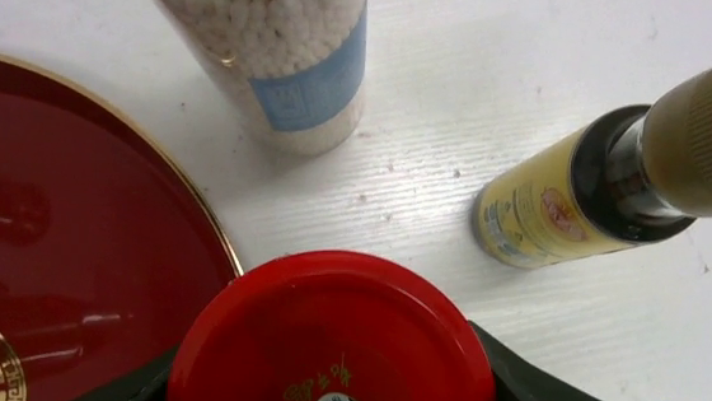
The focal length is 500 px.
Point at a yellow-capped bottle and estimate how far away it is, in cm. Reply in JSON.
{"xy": [628, 181], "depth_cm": 11.6}
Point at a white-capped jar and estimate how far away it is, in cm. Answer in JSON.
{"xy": [275, 28], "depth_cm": 11.8}
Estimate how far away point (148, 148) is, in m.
0.211
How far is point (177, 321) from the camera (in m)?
0.228
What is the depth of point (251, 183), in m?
0.233
